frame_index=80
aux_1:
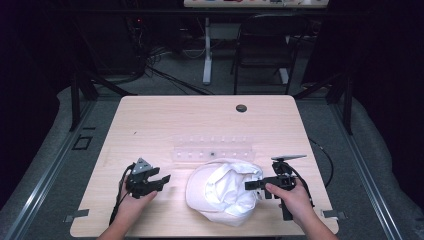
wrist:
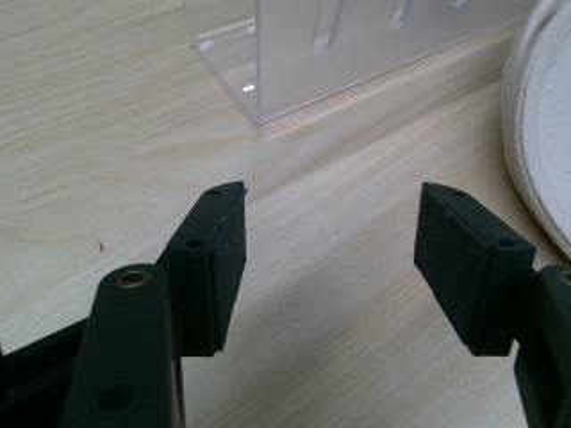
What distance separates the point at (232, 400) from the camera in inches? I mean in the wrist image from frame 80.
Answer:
4.5
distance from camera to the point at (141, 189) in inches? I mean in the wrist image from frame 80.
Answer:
5.9
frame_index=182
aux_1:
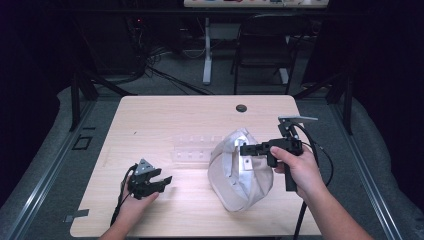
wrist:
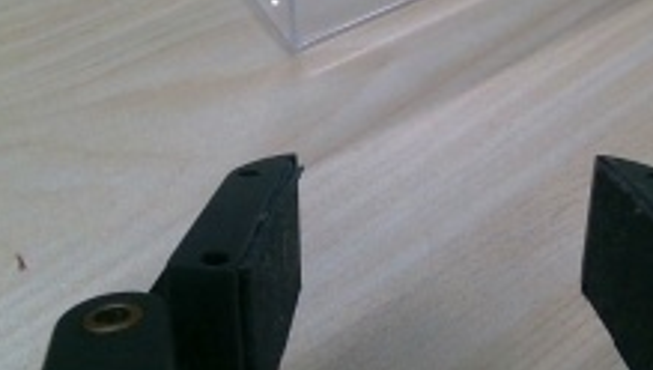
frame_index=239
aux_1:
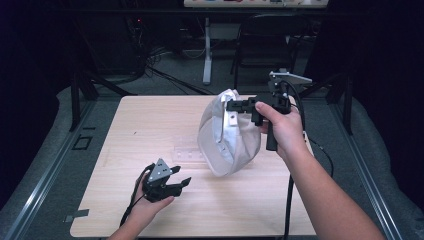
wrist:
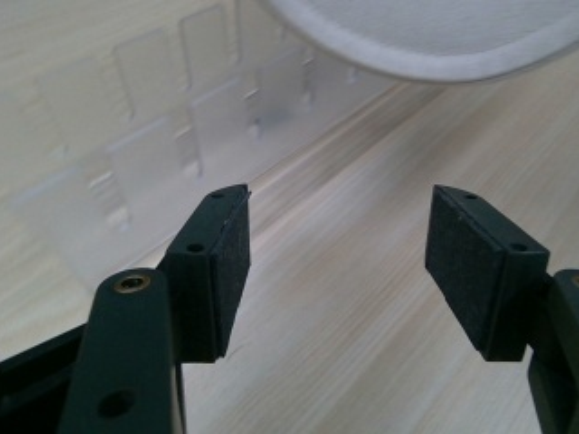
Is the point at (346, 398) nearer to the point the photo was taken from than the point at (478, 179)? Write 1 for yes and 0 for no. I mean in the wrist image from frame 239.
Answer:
1
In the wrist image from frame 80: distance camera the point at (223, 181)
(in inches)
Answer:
6.0
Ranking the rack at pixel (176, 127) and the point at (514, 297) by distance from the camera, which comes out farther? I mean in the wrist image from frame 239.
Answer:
rack at pixel (176, 127)
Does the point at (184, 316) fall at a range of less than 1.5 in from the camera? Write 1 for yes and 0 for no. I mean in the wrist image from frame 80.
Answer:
0
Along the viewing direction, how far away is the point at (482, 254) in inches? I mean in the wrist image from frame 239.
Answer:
3.0
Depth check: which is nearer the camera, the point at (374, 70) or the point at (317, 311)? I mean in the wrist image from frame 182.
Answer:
point at (317, 311)
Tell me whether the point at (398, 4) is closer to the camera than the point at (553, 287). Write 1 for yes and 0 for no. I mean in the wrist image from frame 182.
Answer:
0
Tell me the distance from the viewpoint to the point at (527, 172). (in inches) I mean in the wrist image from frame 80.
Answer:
5.4
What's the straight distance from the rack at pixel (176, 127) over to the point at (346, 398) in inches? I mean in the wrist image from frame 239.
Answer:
5.3
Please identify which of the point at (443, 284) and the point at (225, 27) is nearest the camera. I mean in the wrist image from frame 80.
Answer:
point at (443, 284)
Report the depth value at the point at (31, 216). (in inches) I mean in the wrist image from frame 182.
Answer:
5.6
